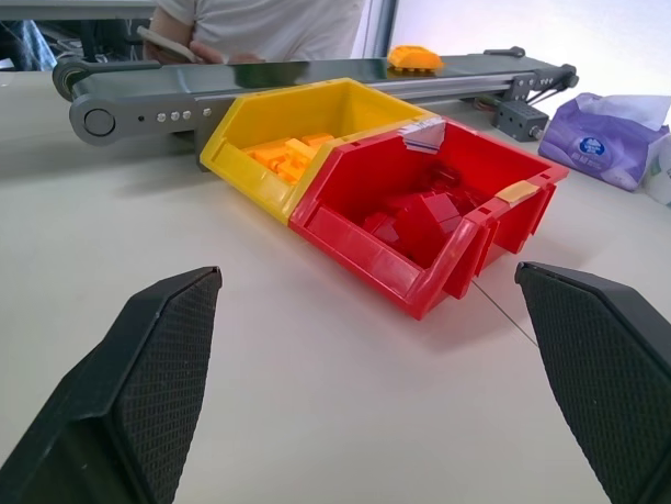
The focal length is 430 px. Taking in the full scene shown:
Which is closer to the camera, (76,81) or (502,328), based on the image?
(502,328)

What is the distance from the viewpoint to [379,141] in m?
0.33

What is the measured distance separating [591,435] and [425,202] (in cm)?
22.3

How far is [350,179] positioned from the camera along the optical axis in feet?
1.06

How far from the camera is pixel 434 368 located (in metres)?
0.25

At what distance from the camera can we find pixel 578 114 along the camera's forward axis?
1.739 feet

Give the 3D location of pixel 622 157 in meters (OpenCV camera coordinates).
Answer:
(0.330, -0.108, 0.500)

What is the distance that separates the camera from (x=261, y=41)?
0.94 metres

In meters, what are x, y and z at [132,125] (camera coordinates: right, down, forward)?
(-0.165, -0.102, 0.349)

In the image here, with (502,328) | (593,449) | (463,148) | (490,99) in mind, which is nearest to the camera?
(593,449)

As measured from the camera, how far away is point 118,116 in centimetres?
34.0

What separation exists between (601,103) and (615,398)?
0.57 meters

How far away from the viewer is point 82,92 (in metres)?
0.35

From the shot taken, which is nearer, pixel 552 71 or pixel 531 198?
pixel 531 198

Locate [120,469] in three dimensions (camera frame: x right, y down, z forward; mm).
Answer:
(-30, 31, 60)

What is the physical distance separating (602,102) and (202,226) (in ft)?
1.62

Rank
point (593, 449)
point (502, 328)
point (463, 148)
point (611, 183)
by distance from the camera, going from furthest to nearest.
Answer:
1. point (611, 183)
2. point (463, 148)
3. point (502, 328)
4. point (593, 449)

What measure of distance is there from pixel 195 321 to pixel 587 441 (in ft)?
0.25

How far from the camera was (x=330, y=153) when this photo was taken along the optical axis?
30.9 centimetres

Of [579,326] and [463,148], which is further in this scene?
[463,148]

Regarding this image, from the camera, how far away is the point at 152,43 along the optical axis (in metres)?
0.80

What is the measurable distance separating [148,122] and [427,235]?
0.803ft
